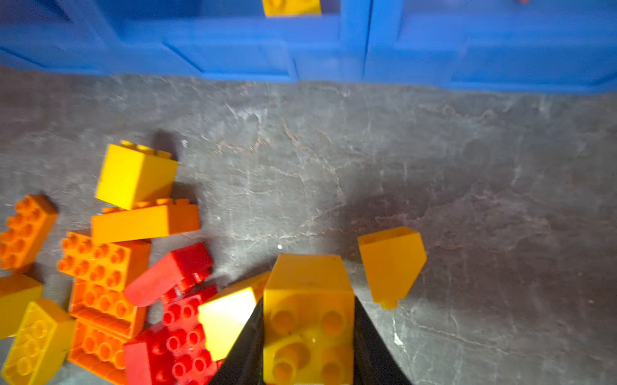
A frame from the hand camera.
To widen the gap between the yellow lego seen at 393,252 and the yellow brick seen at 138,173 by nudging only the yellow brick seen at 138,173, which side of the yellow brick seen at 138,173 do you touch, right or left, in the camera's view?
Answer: Right
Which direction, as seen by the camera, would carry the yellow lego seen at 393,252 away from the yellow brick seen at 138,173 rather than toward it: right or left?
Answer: Right
